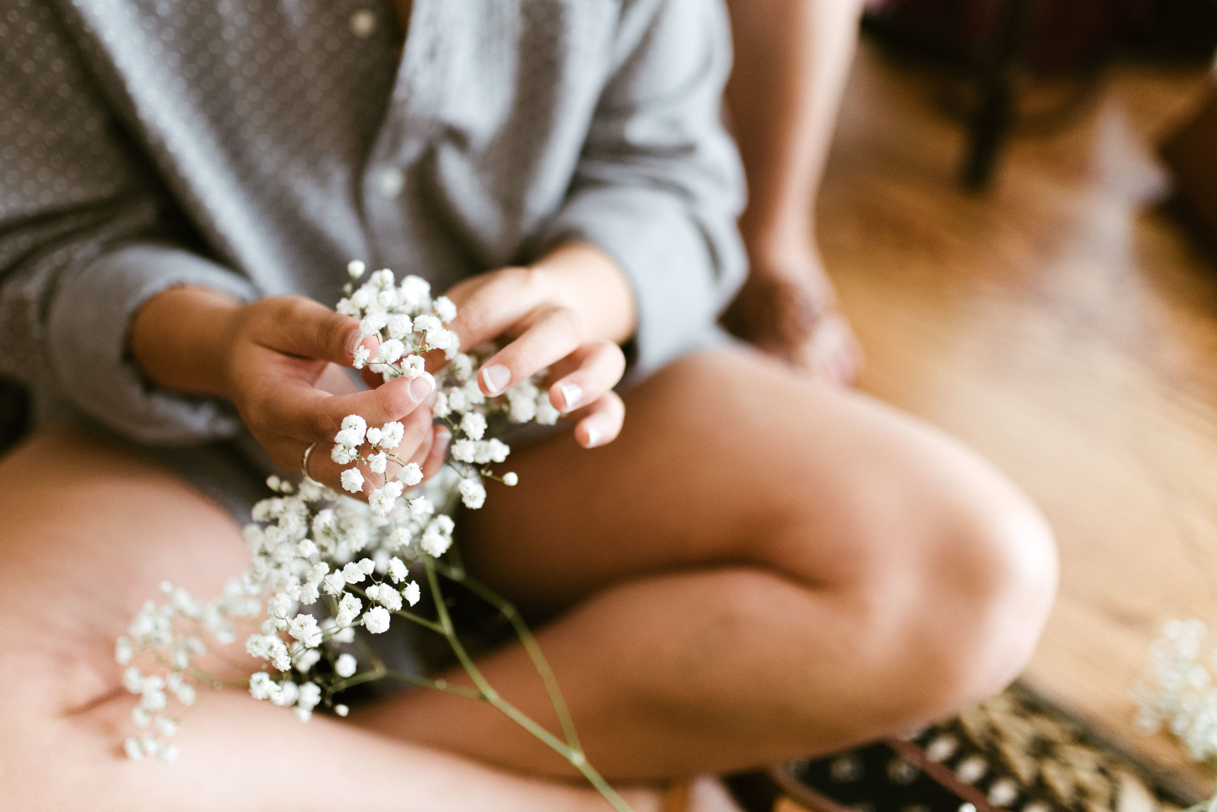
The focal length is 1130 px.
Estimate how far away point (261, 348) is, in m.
0.59
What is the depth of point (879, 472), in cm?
73.8
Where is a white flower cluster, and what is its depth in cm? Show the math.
Pixel: (338, 532)
Opposite edges: (163, 755), (484, 348)
Size in the image = √((484 − 163)² + (755 − 348)²) = 518 px
True size ≈ 25.0 cm
Depth = focal length × true size ÷ size in the image = 1130 × 25.0 ÷ 518 = 54.5 cm
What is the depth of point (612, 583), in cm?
79.3
